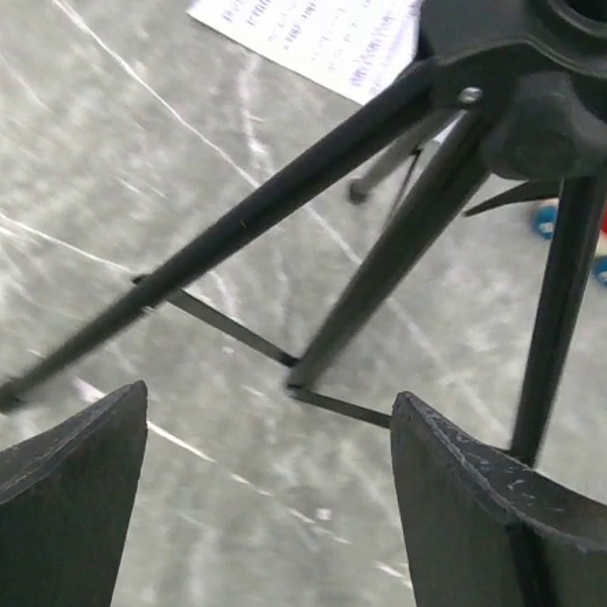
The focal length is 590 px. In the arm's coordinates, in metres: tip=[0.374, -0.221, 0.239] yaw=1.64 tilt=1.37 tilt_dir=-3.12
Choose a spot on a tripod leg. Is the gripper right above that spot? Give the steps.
Tripod leg: pixel (397, 110)
Spot straight below the gripper: (201, 532)
Error right in the image ≈ 0.025 m
Error up in the image ≈ 0.068 m
Image right, in the arm's axes = (cos(yaw), sin(yaw)) = (cos(1.64), sin(1.64)) = (-0.069, 0.998)
Image up, in the arm's axes = (-sin(yaw), cos(yaw)) = (-0.998, -0.069)
Move = error right · image right + error up · image up = 0.025 · (-0.069, 0.998) + 0.068 · (-0.998, -0.069) = (-0.070, 0.020) m
New position = tip + move = (0.374, -0.221) + (-0.070, 0.020) = (0.304, -0.201) m
Length of the move = √((-0.070)² + 0.020²) = 0.073 m
Lined up (within 0.02 m)? 0.073 ≥ 0.02, so no
